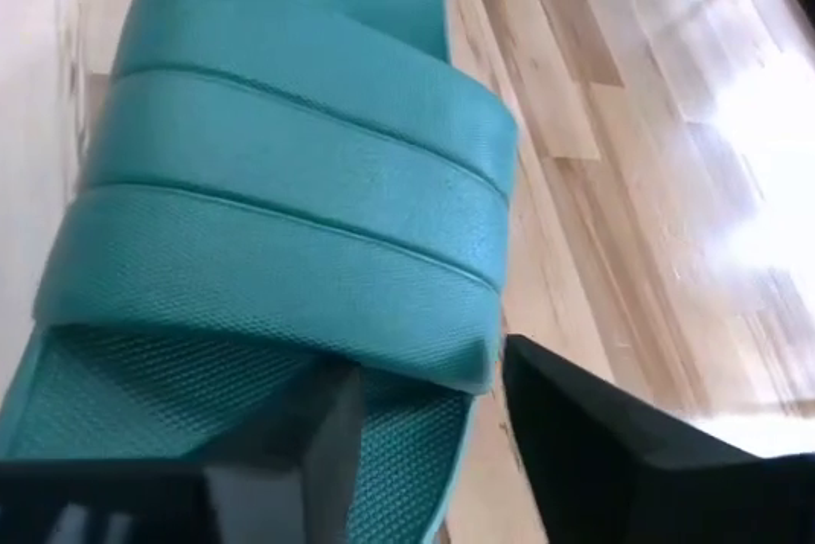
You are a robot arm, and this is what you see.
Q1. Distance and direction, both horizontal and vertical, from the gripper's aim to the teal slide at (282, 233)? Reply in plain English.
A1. Jog 31 mm to the left and 30 mm up.

